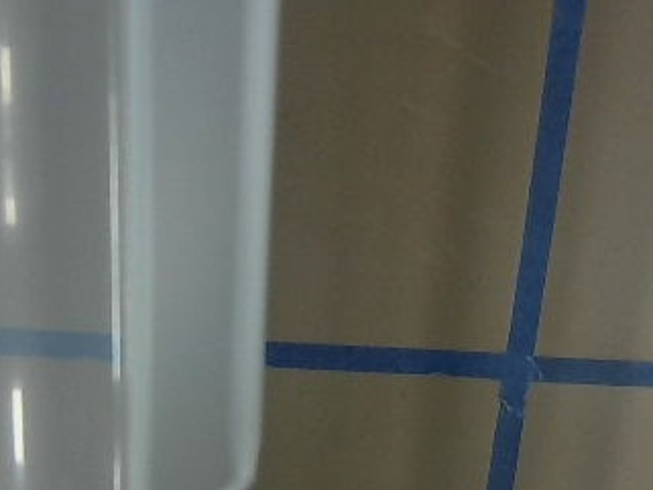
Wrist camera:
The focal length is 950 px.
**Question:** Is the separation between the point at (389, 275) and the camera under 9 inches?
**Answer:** no

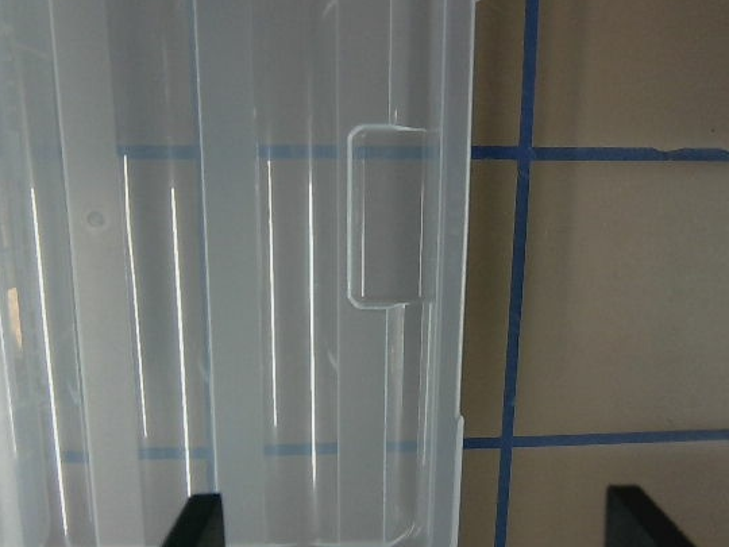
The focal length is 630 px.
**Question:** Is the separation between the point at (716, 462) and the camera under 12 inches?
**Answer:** no

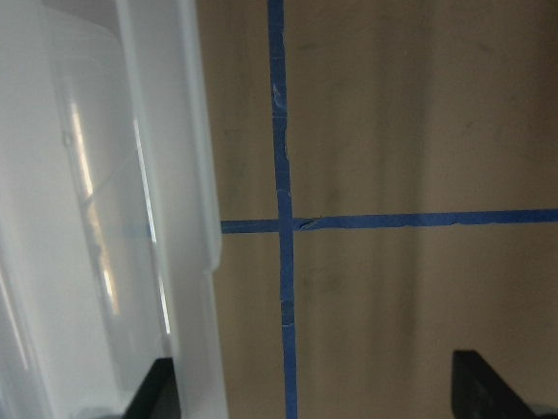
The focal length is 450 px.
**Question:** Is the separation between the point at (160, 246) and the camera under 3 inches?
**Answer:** no

